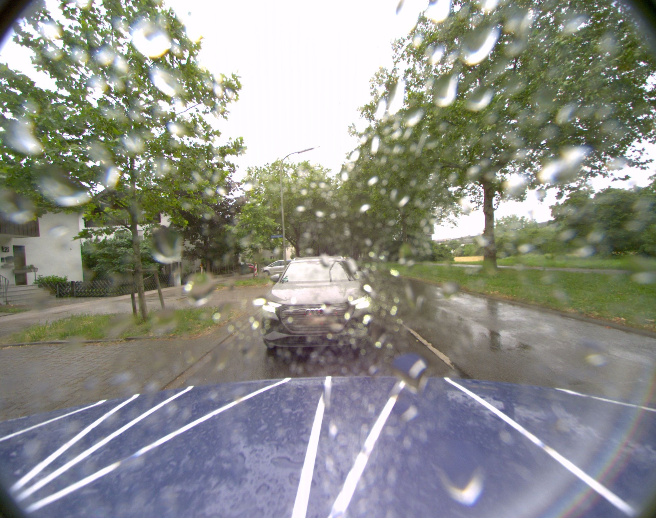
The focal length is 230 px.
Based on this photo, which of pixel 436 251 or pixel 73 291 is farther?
pixel 436 251

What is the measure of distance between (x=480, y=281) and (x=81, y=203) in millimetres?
13949

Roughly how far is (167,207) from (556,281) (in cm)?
1465

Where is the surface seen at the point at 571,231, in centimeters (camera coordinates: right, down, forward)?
(2529, -312, 2406)

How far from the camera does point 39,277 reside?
1293 cm

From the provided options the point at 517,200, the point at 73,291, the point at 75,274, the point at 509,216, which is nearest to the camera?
the point at 73,291

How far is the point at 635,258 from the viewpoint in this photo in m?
18.5

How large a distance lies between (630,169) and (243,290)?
1987 cm

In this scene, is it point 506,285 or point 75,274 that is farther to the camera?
point 75,274

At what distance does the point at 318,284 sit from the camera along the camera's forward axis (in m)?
6.49

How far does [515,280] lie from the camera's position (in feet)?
32.1

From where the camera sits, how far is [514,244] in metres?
44.4

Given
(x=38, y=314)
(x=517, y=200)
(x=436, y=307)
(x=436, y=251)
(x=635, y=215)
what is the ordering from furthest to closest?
1. (x=436, y=251)
2. (x=635, y=215)
3. (x=517, y=200)
4. (x=38, y=314)
5. (x=436, y=307)

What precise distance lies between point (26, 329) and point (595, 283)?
1803cm

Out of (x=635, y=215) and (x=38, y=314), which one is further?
(x=635, y=215)

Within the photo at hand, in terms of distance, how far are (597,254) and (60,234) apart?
142 feet

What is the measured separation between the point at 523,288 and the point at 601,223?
74.5 feet

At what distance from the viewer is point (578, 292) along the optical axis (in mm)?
7313

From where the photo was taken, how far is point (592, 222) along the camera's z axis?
24589 mm

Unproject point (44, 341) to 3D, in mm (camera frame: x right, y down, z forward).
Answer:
(-6246, 1743, 5045)

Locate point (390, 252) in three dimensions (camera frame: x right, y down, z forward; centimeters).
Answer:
(1677, -251, 6291)

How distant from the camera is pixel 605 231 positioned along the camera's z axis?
68.0ft

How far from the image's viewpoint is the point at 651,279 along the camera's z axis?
7.93 meters
